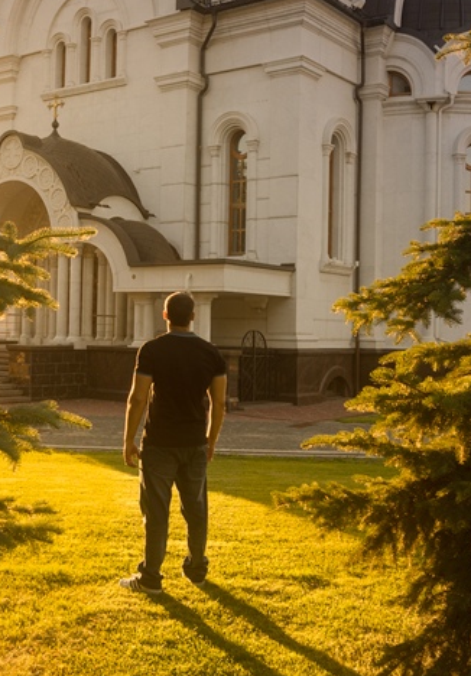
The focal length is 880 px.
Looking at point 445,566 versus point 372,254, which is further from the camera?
point 372,254

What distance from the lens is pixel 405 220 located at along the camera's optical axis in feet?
69.7

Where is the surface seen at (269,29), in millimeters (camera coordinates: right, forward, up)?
(730, 18487, 6712)

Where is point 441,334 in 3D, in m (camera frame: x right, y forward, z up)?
(4.56, 19.84, 0.15)

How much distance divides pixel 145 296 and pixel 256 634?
44.6 ft

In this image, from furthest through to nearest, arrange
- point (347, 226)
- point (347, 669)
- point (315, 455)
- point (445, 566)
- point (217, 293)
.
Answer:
point (347, 226) > point (217, 293) > point (315, 455) > point (347, 669) > point (445, 566)

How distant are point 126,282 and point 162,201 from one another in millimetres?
3068

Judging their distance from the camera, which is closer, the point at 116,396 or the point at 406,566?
the point at 406,566

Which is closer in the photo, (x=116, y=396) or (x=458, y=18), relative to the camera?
(x=116, y=396)

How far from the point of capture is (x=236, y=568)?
598 cm

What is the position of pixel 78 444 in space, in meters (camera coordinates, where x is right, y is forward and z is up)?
(-2.29, 12.89, -1.50)

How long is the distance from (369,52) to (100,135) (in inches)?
265

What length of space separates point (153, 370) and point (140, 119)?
52.5 feet

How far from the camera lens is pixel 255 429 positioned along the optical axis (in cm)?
1479

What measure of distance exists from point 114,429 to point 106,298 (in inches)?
238

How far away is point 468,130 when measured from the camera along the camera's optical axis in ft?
70.4

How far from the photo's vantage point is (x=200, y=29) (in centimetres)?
1927

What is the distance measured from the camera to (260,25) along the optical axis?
1858 centimetres

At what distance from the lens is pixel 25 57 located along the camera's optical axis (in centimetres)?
2296

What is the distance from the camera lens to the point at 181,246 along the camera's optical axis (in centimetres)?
1966

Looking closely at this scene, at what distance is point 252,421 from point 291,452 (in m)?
3.82

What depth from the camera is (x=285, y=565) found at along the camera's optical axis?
6.12 m

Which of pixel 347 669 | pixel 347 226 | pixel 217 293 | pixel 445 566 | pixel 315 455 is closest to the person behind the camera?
pixel 445 566
